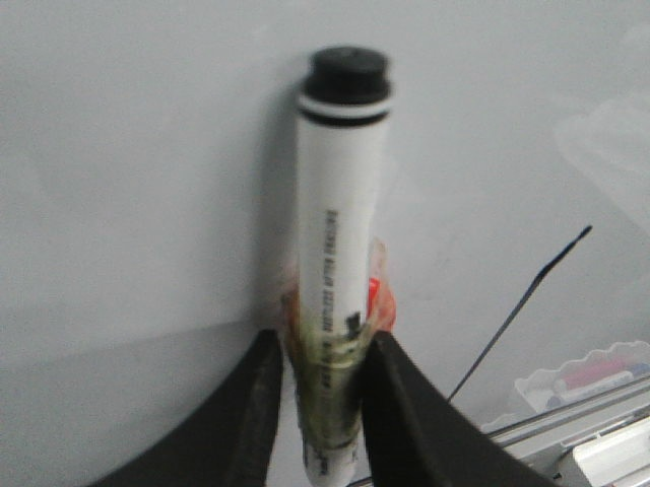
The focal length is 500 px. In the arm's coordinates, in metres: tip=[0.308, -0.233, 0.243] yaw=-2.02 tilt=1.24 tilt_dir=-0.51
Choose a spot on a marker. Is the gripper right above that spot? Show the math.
Marker: pixel (343, 100)
Where the gripper would land: (324, 365)
Gap right in the picture ≈ -0.012 m, after correcting for the viewing angle (in raw pixels, the point is right of the landing spot)
Gap up in the picture ≈ 0.006 m
Picture right, in the arm's axes = (cos(yaw), sin(yaw)) = (cos(-2.02), sin(-2.02)) = (-0.434, -0.901)
Picture up, in the arm's axes = (-sin(yaw), cos(yaw)) = (0.901, -0.434)
Move = gap right × picture right + gap up × picture up = -0.012 × (-0.434, -0.901) + 0.006 × (0.901, -0.434) = (0.011, 0.008) m
Goal = tip + move = (0.308, -0.233) + (0.011, 0.008) = (0.319, -0.225) m
Distance to move = √(0.011² + 0.008²) = 0.014 m
Lined up (within 0.02 m)? 0.014 < 0.02, so yes
